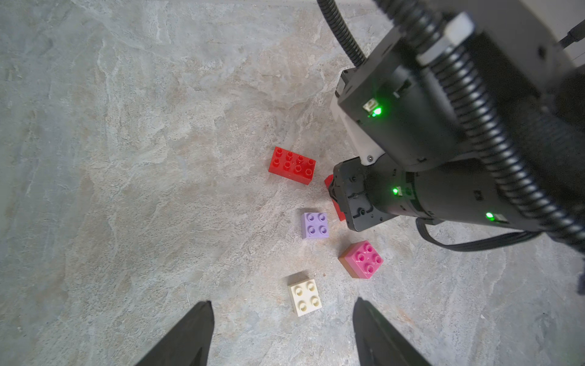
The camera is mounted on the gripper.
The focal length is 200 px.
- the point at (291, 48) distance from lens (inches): 14.7
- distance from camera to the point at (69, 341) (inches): 7.8
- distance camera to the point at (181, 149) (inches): 11.0
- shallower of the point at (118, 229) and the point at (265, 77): point at (118, 229)
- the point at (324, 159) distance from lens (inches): 12.5
